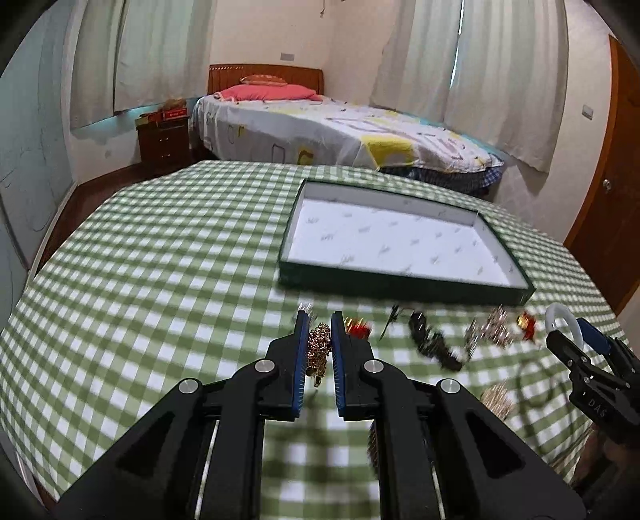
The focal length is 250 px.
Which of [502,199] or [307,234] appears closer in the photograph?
[307,234]

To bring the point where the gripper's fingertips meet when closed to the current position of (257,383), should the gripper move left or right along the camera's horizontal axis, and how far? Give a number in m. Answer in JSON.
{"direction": "left", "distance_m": 0.018}

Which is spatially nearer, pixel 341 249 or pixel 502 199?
pixel 341 249

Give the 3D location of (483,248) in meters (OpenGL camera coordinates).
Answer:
(0.276, 0.016, -0.350)

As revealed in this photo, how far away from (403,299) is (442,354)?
75 millimetres

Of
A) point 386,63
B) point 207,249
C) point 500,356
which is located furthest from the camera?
point 386,63

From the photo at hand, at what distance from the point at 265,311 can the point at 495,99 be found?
1.882 m

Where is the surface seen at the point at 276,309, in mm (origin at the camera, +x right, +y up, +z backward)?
(-41, -47, -223)

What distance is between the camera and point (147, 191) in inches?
15.27

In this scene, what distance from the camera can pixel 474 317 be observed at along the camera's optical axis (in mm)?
235

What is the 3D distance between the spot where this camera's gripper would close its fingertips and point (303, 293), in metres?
0.112

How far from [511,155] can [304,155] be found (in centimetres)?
148.8

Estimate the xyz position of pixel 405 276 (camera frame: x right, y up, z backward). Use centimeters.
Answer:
(8.0, -1.8, -22.4)

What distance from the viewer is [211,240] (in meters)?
0.291

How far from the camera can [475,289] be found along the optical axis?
23.2cm

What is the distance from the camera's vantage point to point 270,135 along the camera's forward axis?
34.66 inches

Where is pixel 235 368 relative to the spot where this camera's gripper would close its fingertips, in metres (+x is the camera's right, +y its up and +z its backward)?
(-0.066, -0.052, -0.040)

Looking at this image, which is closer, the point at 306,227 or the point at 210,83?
the point at 306,227

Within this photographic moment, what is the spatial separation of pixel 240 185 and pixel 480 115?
1.743 m

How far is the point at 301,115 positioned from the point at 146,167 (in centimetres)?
160.1

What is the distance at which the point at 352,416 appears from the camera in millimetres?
61

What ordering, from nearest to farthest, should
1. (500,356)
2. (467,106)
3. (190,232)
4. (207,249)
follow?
(500,356) → (207,249) → (190,232) → (467,106)

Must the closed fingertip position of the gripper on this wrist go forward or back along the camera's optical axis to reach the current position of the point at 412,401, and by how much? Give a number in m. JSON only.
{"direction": "back", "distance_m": 0.074}

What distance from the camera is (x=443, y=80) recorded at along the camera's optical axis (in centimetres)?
132.9

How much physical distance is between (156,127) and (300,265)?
2.032 meters

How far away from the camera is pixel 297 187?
1.431ft

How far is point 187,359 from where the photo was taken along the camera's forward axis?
0.167m
